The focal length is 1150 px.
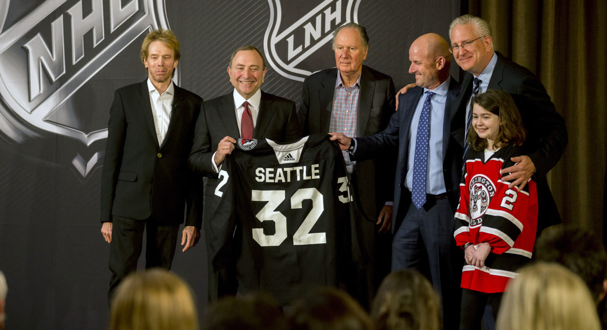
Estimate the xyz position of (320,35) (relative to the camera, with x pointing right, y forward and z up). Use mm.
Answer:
(123, 8391, 950)

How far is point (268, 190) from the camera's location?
6457mm

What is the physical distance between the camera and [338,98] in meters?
7.37

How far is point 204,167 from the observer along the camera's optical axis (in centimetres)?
659

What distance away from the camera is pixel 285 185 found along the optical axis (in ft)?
21.2

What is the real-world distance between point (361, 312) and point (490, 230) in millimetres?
2909

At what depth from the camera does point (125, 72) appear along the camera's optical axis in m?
8.56

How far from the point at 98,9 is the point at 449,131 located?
10.8ft

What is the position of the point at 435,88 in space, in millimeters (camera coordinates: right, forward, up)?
(776, 6742, 453)

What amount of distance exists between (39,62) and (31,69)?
0.29 ft

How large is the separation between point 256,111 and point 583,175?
251cm

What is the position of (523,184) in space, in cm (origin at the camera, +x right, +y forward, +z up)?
(105, 545, -9)

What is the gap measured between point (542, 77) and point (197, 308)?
10.1 feet

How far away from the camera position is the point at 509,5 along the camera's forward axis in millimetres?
8156

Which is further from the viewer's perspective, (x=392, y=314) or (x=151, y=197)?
(x=151, y=197)

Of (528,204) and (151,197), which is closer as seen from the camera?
(528,204)

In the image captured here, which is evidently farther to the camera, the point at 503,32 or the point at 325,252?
the point at 503,32

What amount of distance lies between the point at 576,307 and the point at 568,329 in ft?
0.17

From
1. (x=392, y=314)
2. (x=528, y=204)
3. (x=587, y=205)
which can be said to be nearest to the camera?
(x=392, y=314)

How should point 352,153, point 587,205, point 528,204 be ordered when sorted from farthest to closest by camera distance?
1. point 587,205
2. point 352,153
3. point 528,204

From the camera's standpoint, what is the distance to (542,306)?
99.7 inches

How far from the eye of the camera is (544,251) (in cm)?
367

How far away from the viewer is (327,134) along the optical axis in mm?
6500
